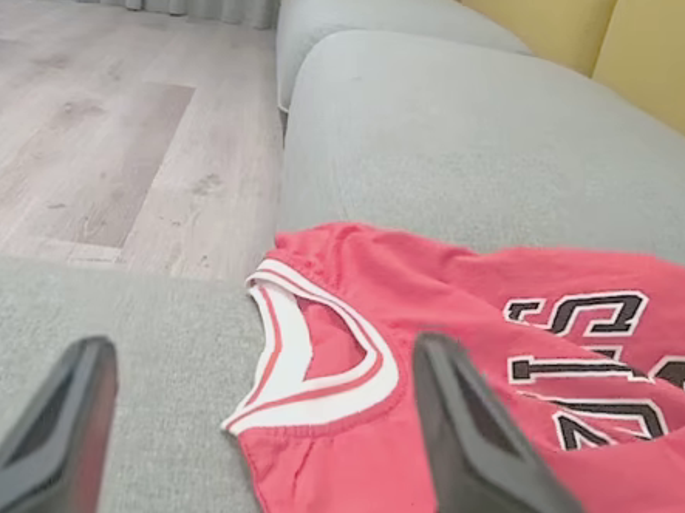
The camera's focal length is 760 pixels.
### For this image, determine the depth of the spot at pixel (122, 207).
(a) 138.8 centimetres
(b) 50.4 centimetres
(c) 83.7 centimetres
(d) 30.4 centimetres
(a)

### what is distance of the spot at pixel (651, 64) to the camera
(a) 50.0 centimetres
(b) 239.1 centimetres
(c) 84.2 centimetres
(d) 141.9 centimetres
(d)

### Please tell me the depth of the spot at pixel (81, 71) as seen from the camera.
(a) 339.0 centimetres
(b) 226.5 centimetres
(b)

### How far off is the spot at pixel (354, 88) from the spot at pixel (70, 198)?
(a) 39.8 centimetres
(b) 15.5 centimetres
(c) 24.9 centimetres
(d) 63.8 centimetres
(d)

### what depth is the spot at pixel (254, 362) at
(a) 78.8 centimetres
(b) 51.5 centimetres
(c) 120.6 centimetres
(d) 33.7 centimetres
(d)

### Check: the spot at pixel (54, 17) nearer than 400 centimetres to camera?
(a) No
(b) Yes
(b)

